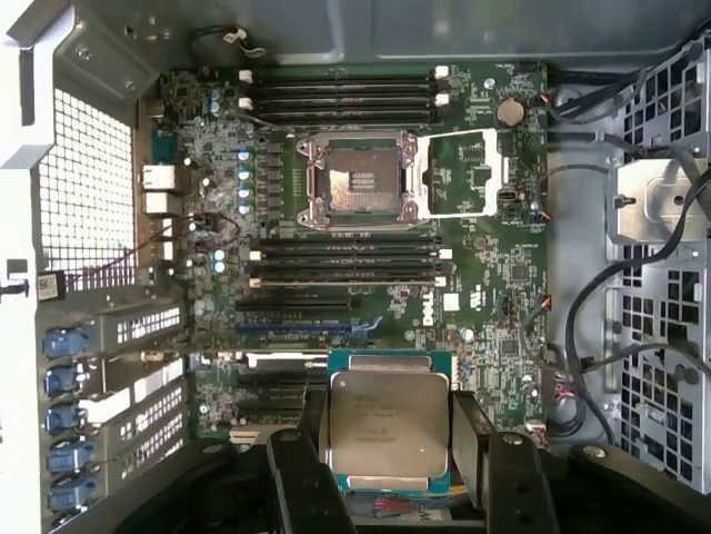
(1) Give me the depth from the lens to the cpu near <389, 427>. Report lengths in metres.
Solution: 0.159 metres.
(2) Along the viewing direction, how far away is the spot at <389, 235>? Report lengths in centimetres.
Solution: 34.4 centimetres.
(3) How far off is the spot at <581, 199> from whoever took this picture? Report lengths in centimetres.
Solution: 35.5 centimetres.
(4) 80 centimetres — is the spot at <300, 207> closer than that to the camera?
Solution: Yep.
